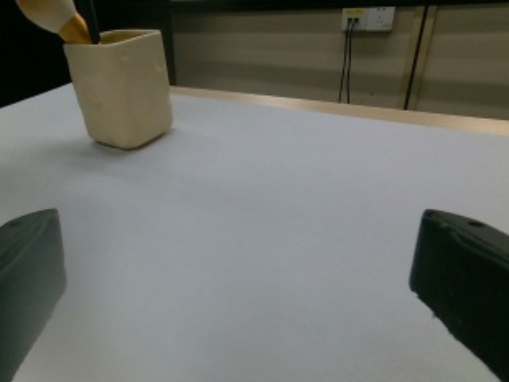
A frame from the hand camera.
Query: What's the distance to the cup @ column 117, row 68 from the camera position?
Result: 33.4 cm, roughly.
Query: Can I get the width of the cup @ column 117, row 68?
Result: Maybe 9.8 cm.
